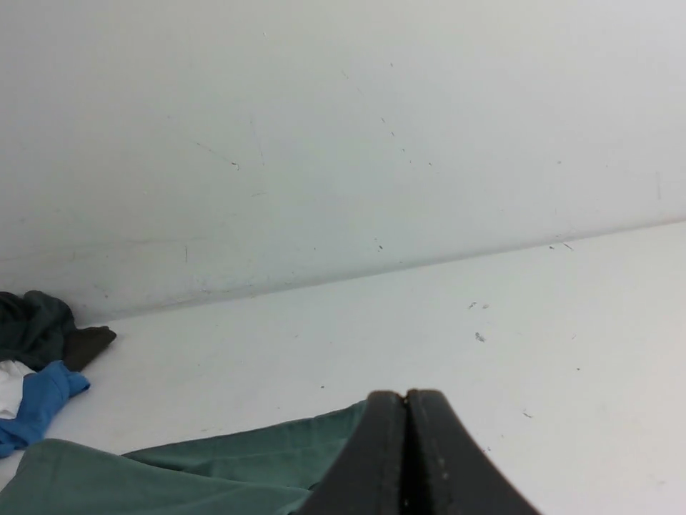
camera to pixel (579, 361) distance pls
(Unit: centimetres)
56 centimeters
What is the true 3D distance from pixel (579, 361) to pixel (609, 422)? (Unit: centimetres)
8 centimeters
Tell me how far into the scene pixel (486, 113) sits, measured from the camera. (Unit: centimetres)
72 centimeters
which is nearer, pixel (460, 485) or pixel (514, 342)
Pixel (460, 485)
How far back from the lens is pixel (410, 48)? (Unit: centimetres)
70 centimeters
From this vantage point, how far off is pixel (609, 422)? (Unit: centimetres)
48 centimeters
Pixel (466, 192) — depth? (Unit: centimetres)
78 centimeters
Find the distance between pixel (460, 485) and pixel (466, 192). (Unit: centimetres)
72 centimeters
